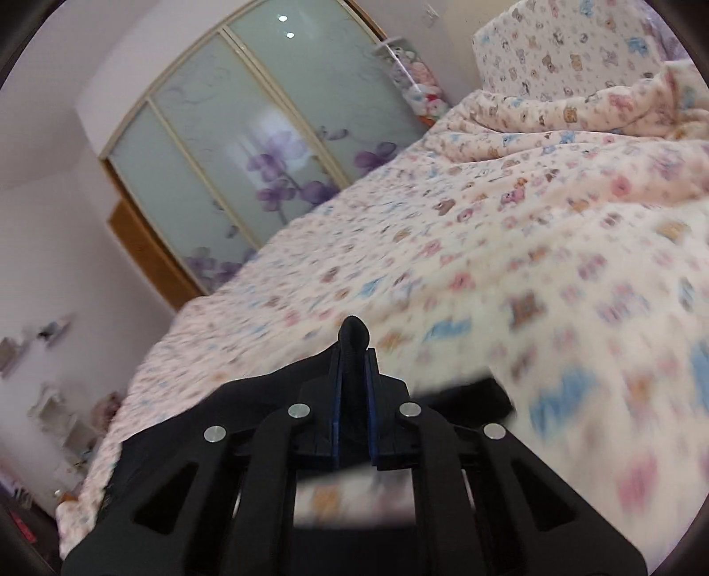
- camera-to-spot at column 453, row 70 distance: 104.2 cm
- Euclidean distance the spot at column 143, row 367 to the spot at column 151, row 263: 241.9 cm
- the spot at column 453, row 80 depth from viewpoint: 111.8 cm
- depth at the spot at column 208, row 354: 61.5 cm
- the spot at column 151, row 263 distance from viewpoint: 259.5 cm
- the spot at column 215, row 176 range from camera: 178.8 cm
- the spot at column 541, row 176 z distance from camera: 28.2 cm
